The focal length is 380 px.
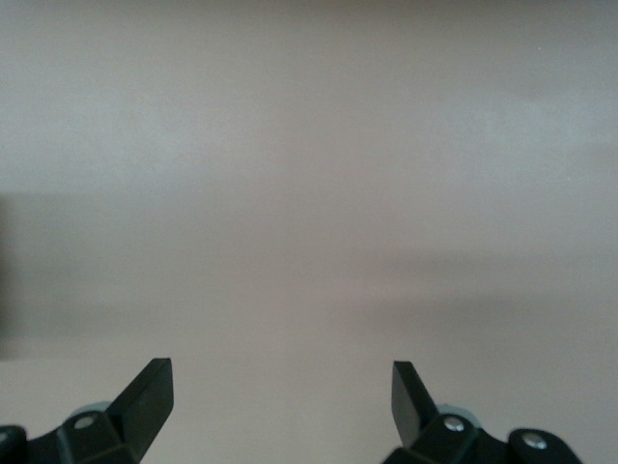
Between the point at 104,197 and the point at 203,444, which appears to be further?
the point at 203,444

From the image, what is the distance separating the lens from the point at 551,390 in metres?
0.591

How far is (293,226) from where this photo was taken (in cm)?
54.9

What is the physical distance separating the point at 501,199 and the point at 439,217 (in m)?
0.097

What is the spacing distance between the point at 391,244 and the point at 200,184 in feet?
0.962

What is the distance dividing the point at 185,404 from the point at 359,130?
49.0 centimetres

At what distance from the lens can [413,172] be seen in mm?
546

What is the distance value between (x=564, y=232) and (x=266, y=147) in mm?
467

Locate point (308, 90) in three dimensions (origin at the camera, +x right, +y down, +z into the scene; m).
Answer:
(-0.004, -0.203, 0.529)

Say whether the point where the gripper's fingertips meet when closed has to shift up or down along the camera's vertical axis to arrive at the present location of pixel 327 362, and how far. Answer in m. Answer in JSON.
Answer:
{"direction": "down", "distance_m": 0.139}

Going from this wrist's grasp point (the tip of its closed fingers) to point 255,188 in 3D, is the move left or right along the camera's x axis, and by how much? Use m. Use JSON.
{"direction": "left", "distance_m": 0.070}

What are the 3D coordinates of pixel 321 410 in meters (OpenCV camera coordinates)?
(0.015, 0.277, 0.583)

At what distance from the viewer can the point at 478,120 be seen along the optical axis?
54.0 cm

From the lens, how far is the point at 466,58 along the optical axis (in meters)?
0.530

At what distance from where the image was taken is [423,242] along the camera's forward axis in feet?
1.832

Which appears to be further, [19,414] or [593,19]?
[19,414]

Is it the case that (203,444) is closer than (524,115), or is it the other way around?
(524,115)

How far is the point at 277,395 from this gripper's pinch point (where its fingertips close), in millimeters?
458

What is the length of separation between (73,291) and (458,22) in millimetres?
679

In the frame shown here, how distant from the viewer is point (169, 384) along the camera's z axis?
0.494 ft

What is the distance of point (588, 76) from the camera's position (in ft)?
1.764

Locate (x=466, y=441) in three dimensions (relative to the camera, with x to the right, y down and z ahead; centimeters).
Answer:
(4.1, 5.5, 9.8)

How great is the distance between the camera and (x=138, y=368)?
563mm

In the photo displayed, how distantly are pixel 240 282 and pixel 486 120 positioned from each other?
43.1cm

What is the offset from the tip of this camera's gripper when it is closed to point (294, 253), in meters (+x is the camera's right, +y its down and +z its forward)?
(-0.014, -0.030, 0.390)
